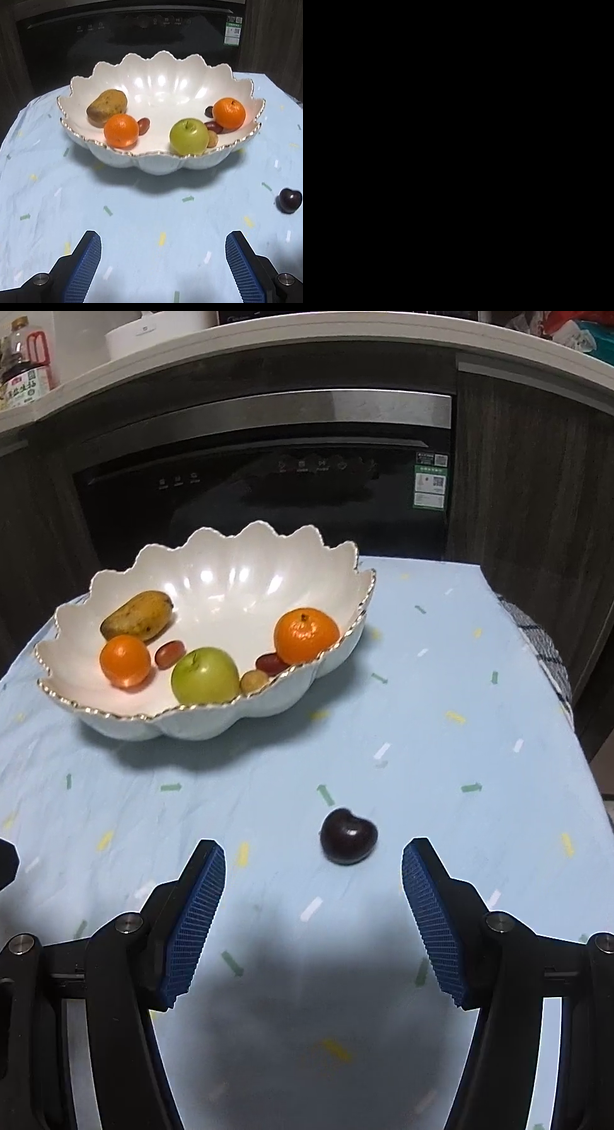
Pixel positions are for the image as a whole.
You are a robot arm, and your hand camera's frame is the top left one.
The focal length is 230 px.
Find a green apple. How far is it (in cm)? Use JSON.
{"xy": [189, 136], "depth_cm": 26.0}
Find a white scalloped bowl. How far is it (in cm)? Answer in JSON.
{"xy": [162, 71], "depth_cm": 39.1}
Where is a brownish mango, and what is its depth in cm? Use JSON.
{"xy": [106, 102], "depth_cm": 31.5}
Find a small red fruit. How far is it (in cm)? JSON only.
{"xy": [144, 126], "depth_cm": 31.6}
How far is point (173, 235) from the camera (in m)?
0.225
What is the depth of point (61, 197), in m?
0.252
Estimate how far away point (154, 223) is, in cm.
23.4
